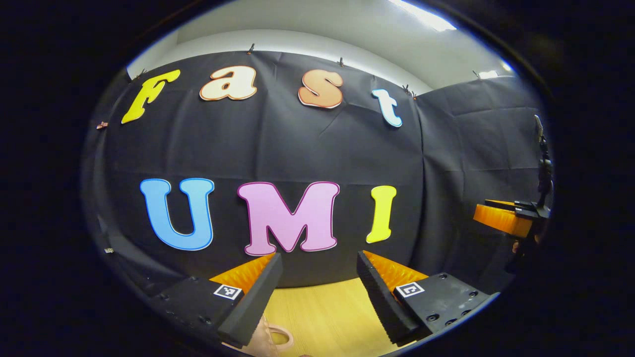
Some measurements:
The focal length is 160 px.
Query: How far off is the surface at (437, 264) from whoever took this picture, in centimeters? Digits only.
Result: 67.9
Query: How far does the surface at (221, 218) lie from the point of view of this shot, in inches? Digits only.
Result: 18.3
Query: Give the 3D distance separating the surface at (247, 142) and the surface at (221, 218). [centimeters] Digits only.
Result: 31.6
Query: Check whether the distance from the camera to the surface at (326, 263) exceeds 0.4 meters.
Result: yep
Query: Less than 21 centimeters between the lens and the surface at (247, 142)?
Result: nope
